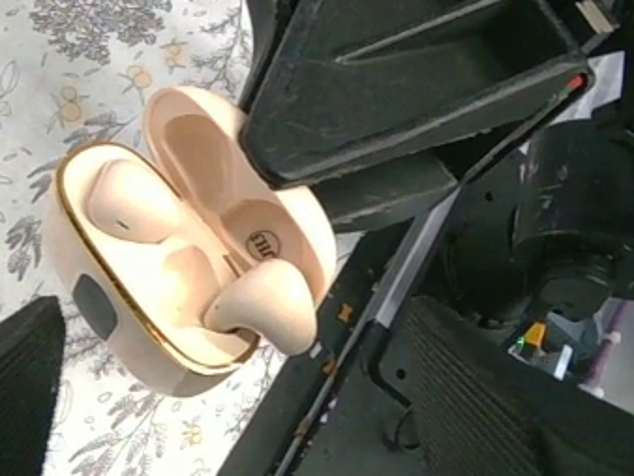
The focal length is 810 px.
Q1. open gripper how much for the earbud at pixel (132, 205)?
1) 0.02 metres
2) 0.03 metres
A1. 1)

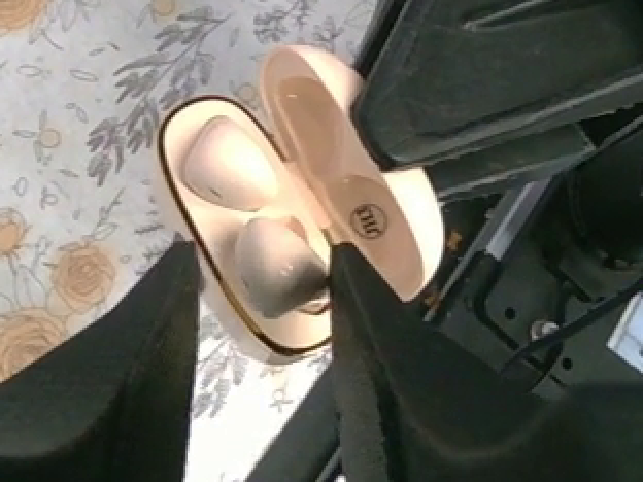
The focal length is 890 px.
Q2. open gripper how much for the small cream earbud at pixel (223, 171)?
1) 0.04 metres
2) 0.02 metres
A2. 2)

